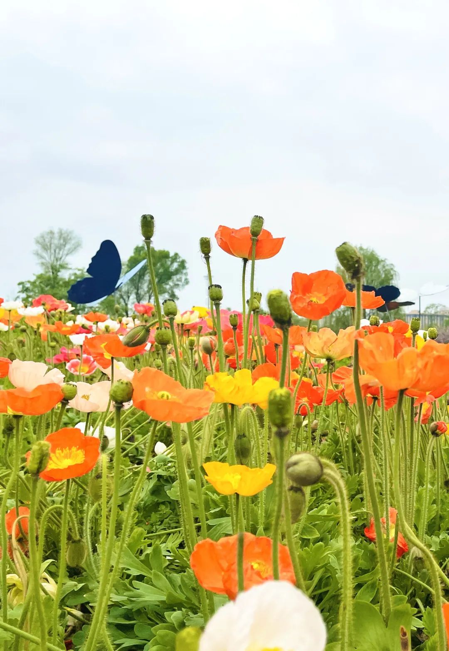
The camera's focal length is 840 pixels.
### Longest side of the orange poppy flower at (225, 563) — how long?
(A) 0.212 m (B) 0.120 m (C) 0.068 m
C

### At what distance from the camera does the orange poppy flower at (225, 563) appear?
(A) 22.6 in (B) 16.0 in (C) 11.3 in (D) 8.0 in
A

